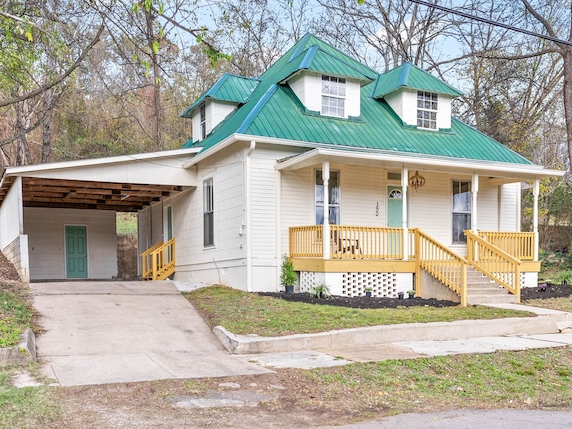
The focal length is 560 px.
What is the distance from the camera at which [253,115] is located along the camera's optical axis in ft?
46.5

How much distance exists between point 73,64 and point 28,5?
1.82 metres

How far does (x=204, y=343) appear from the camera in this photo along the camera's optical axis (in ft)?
29.4

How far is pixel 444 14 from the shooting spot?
83.7 feet

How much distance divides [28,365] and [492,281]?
10.2 meters

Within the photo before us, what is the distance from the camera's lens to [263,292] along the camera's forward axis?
13438 millimetres

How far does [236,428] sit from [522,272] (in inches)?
491

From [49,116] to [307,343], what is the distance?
2286 centimetres

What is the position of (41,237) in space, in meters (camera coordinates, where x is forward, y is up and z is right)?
(21.71, -0.89, -9.44)

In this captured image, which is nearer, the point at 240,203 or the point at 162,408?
the point at 162,408

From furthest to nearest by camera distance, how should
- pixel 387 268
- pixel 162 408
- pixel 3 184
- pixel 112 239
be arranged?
pixel 112 239
pixel 3 184
pixel 387 268
pixel 162 408

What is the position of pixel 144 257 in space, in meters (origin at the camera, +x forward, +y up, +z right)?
(19.20, -1.47, -4.84)

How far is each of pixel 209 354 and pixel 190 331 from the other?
1483 millimetres

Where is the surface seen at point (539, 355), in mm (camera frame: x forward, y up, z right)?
(8227, -2087, 3753)

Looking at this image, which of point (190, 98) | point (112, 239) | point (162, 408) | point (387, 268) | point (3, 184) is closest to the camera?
point (162, 408)

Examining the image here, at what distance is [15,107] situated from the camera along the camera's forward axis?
89.7ft

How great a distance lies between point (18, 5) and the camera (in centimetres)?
1415

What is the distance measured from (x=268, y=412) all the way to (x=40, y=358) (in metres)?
3.71

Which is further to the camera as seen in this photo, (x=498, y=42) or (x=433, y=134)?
(x=498, y=42)

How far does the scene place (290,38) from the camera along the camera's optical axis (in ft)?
95.9

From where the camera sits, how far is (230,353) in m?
8.39

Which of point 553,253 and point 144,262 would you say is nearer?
point 144,262

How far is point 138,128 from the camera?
35.4m
